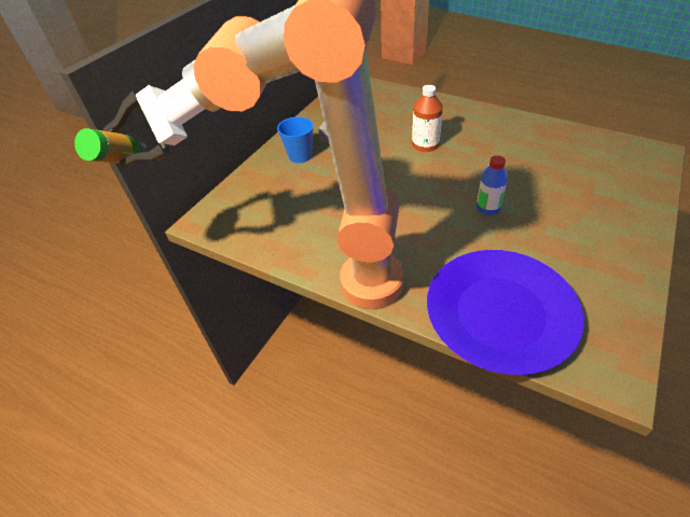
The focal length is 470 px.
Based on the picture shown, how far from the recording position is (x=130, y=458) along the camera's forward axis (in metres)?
1.422

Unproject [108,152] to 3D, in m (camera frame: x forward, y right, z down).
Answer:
(0.706, -0.343, -0.155)

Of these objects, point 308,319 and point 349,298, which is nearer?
point 349,298

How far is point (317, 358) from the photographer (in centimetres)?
159.5

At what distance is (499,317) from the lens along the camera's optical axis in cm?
80.5

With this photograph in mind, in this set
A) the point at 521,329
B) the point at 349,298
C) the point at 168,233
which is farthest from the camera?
the point at 168,233

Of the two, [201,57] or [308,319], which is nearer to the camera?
[201,57]

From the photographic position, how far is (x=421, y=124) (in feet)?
3.611

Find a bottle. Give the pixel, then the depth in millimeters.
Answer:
(427, 121), 1088 millimeters

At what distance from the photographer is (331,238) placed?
972 millimetres

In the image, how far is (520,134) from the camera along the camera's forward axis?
3.862ft

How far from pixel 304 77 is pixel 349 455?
109.7 centimetres

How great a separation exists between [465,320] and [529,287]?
14.6 centimetres

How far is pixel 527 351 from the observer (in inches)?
29.58

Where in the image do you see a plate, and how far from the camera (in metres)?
(505, 311), 0.811 metres

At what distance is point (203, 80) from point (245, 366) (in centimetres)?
112.2

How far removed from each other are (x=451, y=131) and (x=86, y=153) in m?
0.841

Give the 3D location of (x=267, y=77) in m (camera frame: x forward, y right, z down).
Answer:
(0.616, -0.099, -0.236)

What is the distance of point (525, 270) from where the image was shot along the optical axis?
33.76 inches
